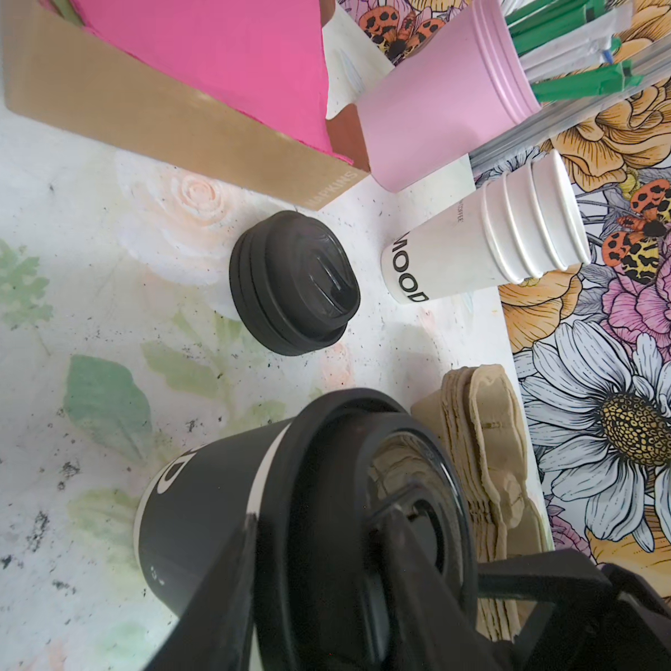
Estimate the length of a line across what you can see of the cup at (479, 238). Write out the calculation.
Real span ≈ 7.3 cm
Edge pixels: (466, 197), (494, 285)
Span in pixels = √((494 - 466)² + (285 - 197)²) = 92 px
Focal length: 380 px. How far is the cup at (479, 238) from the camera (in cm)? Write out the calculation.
Depth = focal length · real span / span in pixels = 380 · 7.3 / 92 = 30.2 cm
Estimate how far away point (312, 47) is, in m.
0.292
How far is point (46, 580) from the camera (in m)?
0.140
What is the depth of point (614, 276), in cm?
62.1
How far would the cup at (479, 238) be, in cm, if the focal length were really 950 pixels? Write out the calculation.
Depth = focal length · real span / span in pixels = 950 · 7.3 / 92 = 75.4 cm
